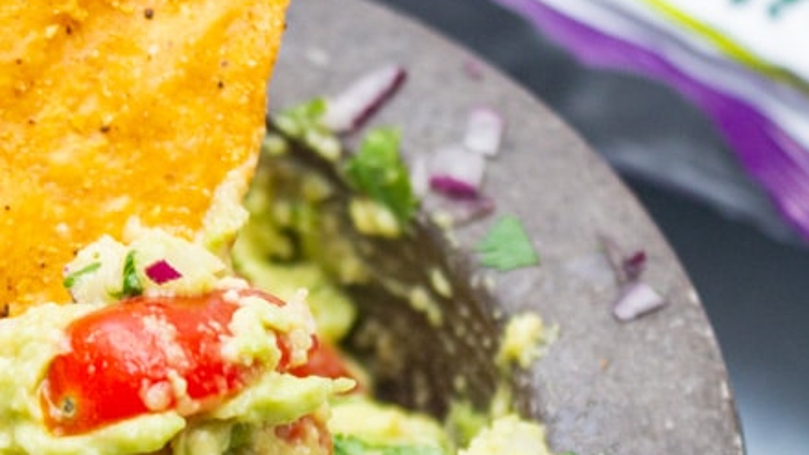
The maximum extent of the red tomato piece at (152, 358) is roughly 0.021 m.
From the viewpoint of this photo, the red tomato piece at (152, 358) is 0.259 m away.
